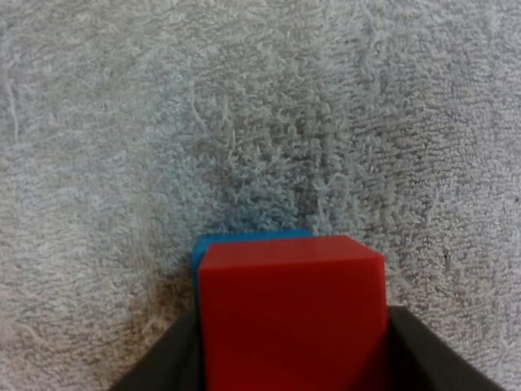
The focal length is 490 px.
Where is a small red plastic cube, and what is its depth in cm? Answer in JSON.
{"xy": [294, 309], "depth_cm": 9.6}
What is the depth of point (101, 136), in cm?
16.1
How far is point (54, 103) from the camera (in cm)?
15.7
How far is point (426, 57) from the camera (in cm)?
18.1
